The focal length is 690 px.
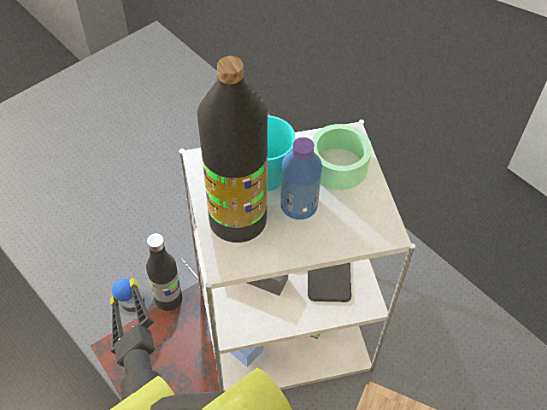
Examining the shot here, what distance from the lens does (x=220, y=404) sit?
93.4 cm

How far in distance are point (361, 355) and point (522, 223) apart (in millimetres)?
1423

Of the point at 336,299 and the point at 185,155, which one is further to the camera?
the point at 336,299

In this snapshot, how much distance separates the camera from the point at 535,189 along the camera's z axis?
269.3 centimetres

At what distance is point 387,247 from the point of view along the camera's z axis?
102.6cm

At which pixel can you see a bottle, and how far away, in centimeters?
[234, 154], 86.3 centimeters

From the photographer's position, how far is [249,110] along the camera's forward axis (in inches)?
32.75

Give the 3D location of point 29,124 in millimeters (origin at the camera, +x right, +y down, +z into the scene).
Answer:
(-629, -208, 1790)

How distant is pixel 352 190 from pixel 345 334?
1.505ft

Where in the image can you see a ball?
(122, 289)

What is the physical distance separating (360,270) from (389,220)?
234mm

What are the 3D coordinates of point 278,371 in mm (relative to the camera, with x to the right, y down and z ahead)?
(9, 335, 1391)

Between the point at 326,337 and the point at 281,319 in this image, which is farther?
the point at 326,337

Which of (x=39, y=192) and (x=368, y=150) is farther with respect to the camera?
(x=39, y=192)

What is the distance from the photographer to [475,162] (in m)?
2.767

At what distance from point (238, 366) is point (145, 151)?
627 mm

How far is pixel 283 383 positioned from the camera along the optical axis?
4.519ft

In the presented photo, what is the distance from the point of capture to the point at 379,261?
156.1 centimetres

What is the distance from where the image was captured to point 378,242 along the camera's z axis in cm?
103.1
